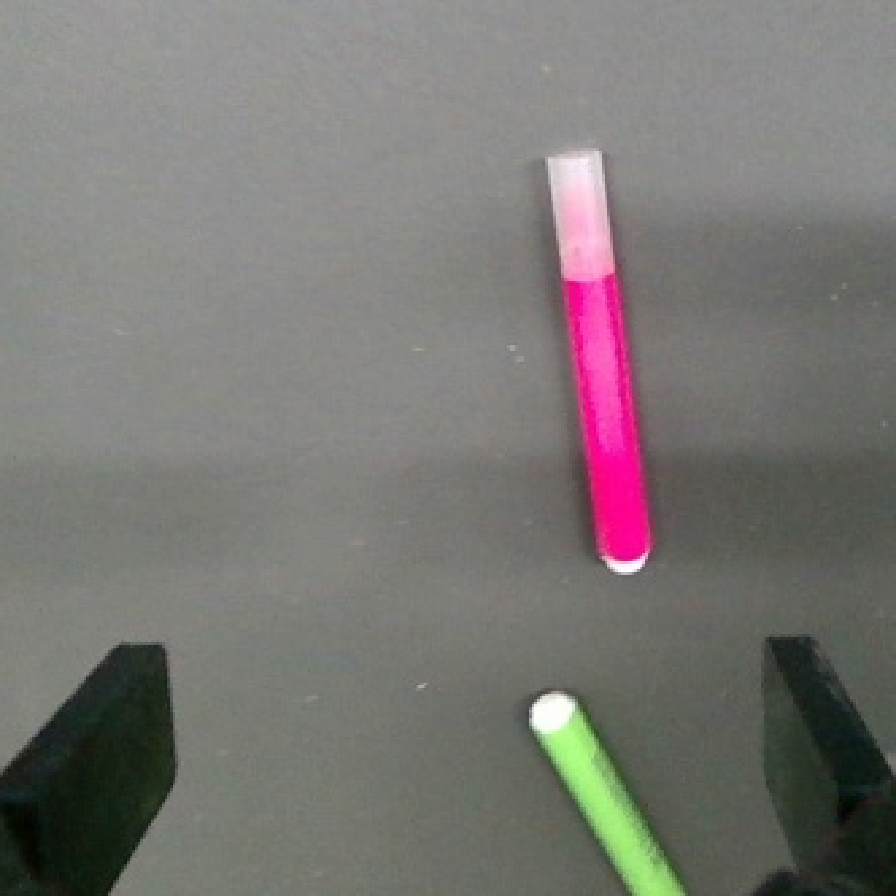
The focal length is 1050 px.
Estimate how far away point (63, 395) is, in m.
0.316
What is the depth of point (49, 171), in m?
0.297
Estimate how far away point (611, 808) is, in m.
0.352
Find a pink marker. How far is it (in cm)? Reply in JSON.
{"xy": [573, 171], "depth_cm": 29.5}
